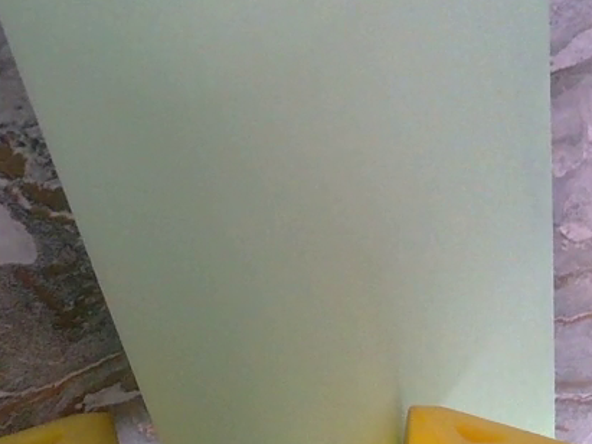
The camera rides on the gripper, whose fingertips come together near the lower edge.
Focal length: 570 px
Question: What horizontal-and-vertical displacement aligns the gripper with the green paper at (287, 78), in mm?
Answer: right: 5 mm, up: 55 mm

